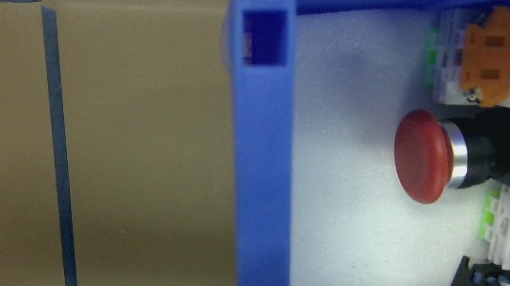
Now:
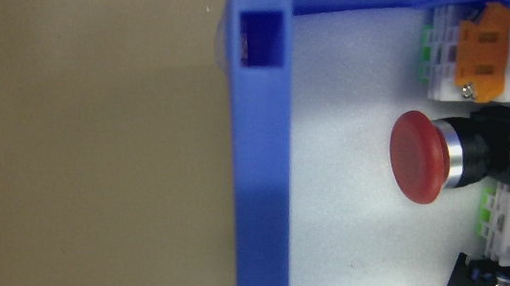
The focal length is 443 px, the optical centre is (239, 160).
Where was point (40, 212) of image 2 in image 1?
out of view
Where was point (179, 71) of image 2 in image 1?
out of view
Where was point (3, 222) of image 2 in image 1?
out of view
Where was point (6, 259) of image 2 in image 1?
out of view
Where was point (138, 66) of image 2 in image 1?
out of view
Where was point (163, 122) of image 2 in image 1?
out of view
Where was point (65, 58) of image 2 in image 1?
out of view
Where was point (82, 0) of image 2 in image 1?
out of view
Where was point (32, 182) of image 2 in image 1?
out of view
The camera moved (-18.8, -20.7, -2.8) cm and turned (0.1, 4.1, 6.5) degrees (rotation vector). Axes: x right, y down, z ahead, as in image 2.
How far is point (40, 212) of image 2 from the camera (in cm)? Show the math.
Same point in image 1: out of view, so can't triangulate
Depth by eye ~ 29.3 cm
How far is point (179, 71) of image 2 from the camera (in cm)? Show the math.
Same point in image 1: out of view, so can't triangulate
Depth by eye ~ 27.0 cm
